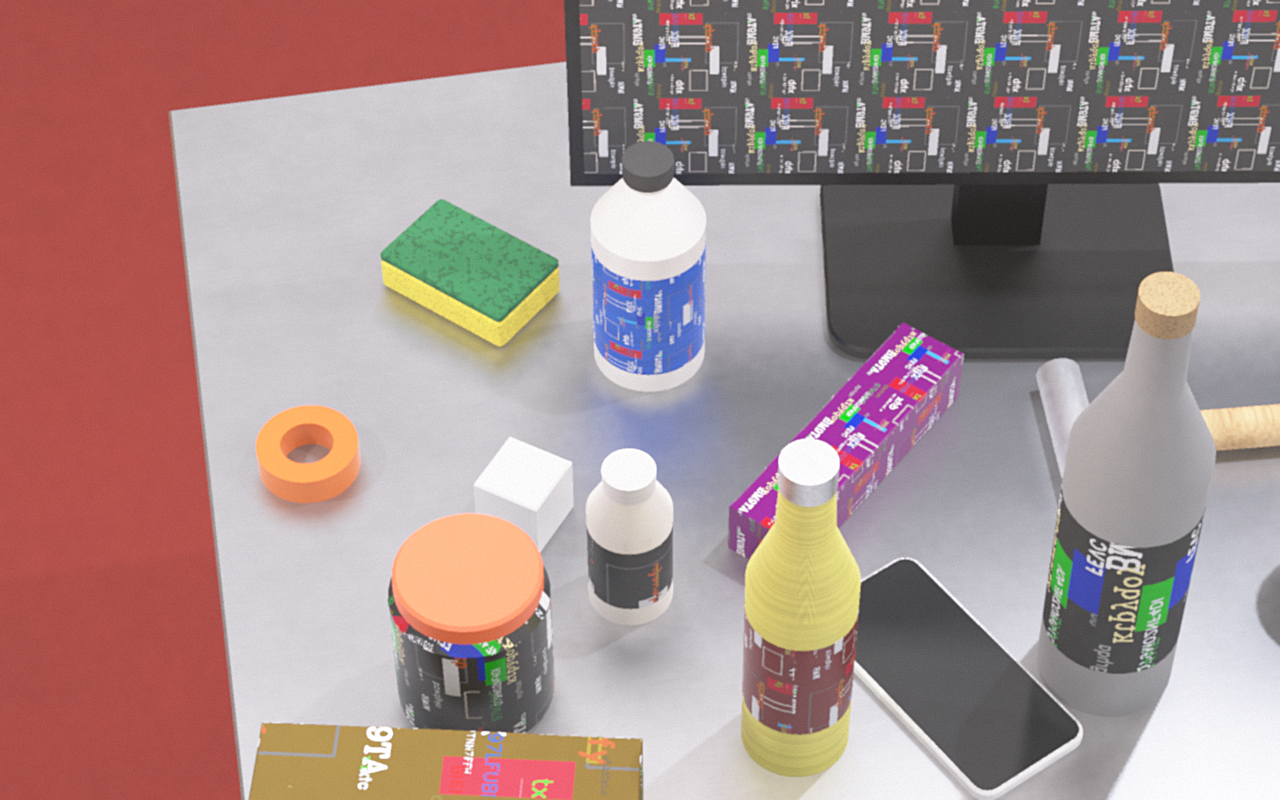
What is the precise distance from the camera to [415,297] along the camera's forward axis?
6.194 ft

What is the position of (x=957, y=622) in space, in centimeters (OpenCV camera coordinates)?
(18.1, 12.7, 171.1)

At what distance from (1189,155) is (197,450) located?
1.08 meters

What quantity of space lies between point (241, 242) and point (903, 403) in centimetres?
45.0

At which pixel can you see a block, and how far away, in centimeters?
(526, 490), 173.5 centimeters

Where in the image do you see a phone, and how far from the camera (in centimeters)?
(956, 683), 168.2 centimeters

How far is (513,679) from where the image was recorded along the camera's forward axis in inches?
63.86

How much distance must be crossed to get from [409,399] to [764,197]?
11.11 inches

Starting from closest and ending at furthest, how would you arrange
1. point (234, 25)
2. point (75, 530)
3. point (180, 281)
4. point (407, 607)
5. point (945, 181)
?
point (407, 607) < point (945, 181) < point (75, 530) < point (180, 281) < point (234, 25)

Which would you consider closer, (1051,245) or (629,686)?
(629,686)

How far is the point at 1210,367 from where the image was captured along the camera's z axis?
185.1 centimetres

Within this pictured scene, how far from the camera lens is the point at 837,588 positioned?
154.5cm

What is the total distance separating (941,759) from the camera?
1.65 meters

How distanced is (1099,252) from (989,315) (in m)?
0.09

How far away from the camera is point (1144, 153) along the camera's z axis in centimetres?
183.5

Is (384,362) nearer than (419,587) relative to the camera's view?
No

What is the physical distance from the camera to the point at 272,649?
1712 mm

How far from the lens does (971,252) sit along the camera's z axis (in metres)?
1.91

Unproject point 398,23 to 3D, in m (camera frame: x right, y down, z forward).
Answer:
(-0.240, -0.374, 2.992)
